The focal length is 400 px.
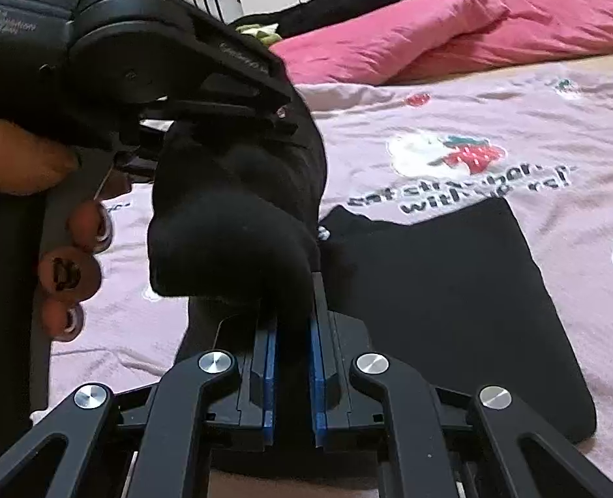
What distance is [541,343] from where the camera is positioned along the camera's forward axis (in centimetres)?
19.5

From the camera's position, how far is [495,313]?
22.8 cm

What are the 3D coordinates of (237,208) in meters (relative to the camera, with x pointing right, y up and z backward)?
(-0.018, 0.010, -0.104)

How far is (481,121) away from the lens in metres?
0.52

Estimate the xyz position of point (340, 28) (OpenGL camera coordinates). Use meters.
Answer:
(0.083, 0.512, -0.831)

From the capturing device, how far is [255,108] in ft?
0.44

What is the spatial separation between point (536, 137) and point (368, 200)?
24.2cm

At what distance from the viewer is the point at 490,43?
0.80 metres

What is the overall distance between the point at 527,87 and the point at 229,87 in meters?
0.67

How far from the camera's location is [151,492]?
0.05m

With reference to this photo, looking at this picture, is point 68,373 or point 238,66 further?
point 68,373

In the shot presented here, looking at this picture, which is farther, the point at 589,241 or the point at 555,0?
the point at 555,0

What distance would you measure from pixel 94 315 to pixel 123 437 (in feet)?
1.07

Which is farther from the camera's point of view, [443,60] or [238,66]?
[443,60]

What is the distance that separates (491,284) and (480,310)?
24 millimetres

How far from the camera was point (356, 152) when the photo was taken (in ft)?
1.75

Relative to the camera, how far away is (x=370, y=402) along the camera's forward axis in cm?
7.7

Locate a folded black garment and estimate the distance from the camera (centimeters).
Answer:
(452, 318), 23.9 centimeters
